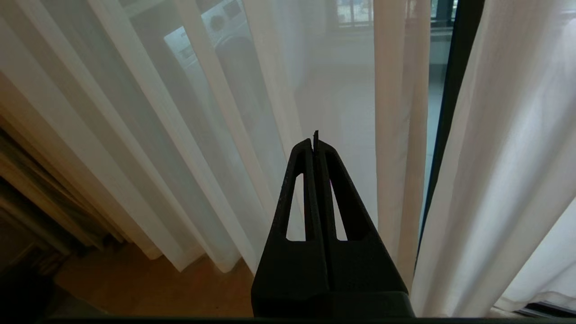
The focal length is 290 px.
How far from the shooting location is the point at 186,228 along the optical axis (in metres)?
1.325

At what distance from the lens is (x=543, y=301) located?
932 millimetres

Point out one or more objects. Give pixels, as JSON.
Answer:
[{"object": "balcony door", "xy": [449, 112]}]

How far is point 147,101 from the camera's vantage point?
3.020ft
